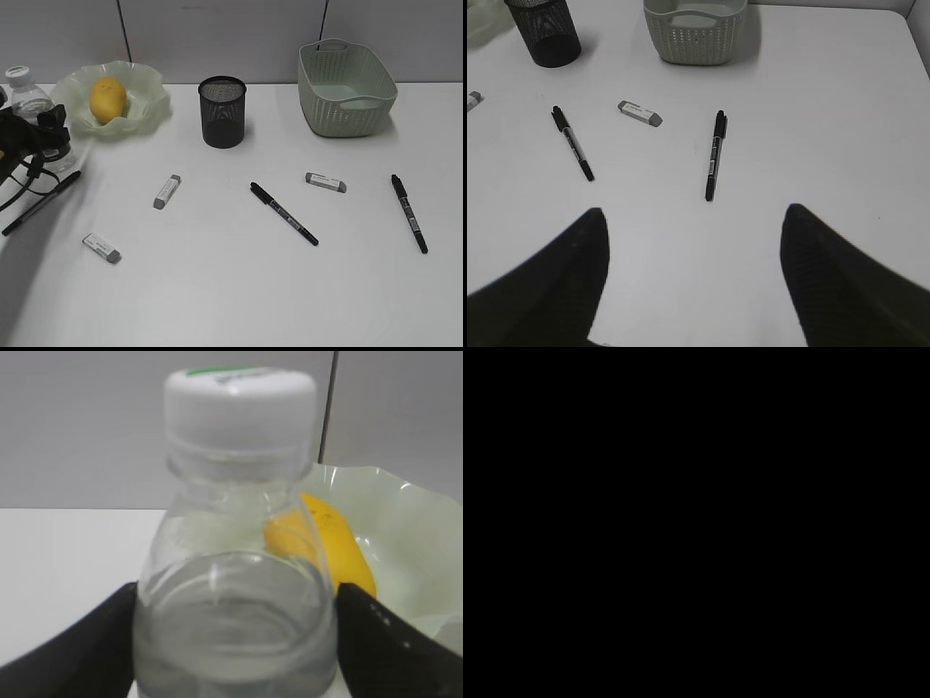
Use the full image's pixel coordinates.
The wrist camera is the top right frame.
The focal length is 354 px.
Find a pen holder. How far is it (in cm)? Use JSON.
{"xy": [543, 33], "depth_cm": 51.3}
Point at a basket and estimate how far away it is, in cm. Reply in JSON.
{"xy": [694, 28], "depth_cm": 48.3}
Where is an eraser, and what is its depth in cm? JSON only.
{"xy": [641, 113], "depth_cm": 47.5}
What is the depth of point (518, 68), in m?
0.553
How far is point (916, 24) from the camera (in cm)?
60.4
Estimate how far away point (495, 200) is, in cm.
40.9
